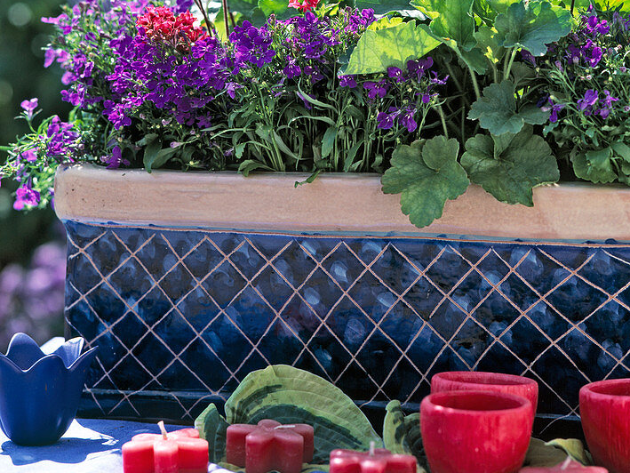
Input: Is the blue ceramic planter box nearer the camera than the red ceramic cup seen at (474, 442) is? Yes or no?
Output: No.
Input: how far apart the red star-shaped candle seen at (270, 447) and the blue ceramic planter box seen at (388, 290)
Roughly is fine.
Output: 5 in.
Input: How far does pixel (318, 218) lie from the point of view of this shot? Roughly is fine.
Output: 36 in.
Input: Compute the depth of the red star-shaped candle seen at (270, 447) in camera coordinates. Roughly is fine.
Output: 33 in.
Input: camera to the terracotta rim of planter distance pls
Roughly is fine.
Output: 36 in.
Input: How much distance separates the camera from pixel (315, 227)? Roughly is fine.
Output: 37 in.
Input: How far into the scene is pixel (144, 183), counting from the camera? Roughly is fine.
Output: 38 in.
